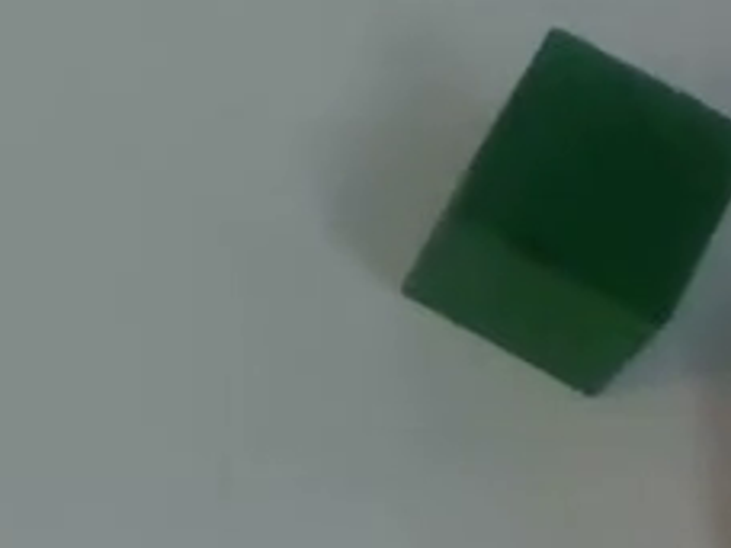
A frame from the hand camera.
Jaw opening for the green cube (mm)? Number only. Answer: 48
Tell me how far into the scene the green cube sits, measured from the camera. In mm, please. Number only. Answer: 391
